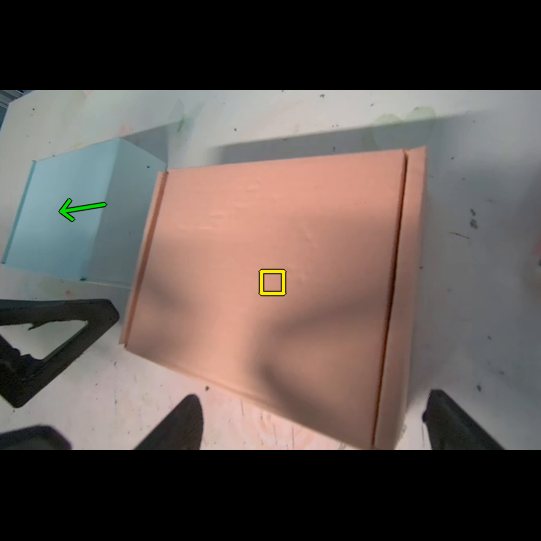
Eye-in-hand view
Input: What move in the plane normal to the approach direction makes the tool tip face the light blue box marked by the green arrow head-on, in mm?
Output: left 202 mm, up 12 mm
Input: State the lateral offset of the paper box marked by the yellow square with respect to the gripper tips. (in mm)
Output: left 15 mm
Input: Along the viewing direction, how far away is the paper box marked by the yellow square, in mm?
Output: around 121 mm
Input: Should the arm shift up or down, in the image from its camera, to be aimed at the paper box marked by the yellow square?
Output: up
